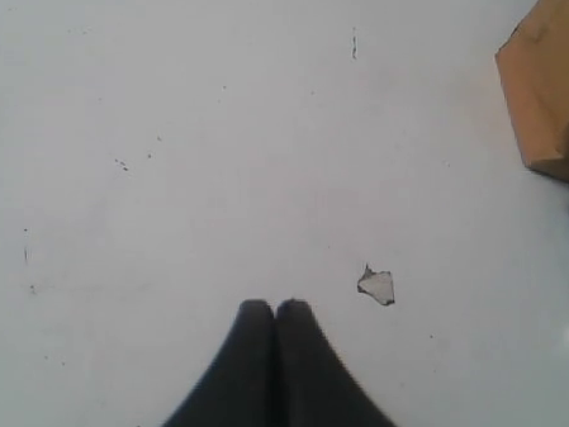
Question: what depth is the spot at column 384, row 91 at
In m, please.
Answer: around 0.434 metres

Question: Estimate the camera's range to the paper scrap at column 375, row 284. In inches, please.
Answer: around 12.4 inches

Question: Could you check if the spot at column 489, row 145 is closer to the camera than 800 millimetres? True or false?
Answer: true

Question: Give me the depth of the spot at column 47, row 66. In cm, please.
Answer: around 32.4 centimetres

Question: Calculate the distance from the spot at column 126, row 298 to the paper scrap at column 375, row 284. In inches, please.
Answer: around 4.9 inches

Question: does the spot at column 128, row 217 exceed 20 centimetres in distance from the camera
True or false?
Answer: true

